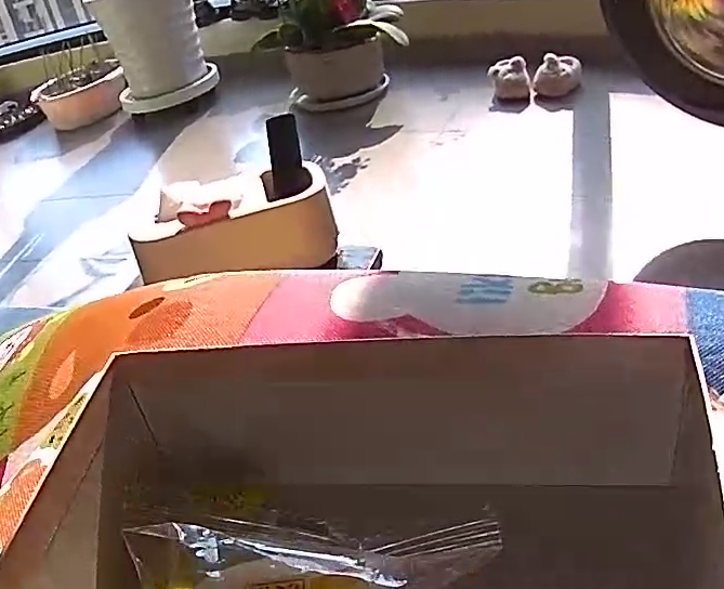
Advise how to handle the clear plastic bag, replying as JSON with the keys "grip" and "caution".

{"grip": "pinch a loose fold of the plastic gently and lift slowly", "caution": "the thin film may slip or tear, and its glare can hide its edges"}

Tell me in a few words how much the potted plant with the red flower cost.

Can't tell from the photo.

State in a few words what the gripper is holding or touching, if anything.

No gripper visible; can't tell.

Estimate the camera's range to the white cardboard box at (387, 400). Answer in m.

0.27

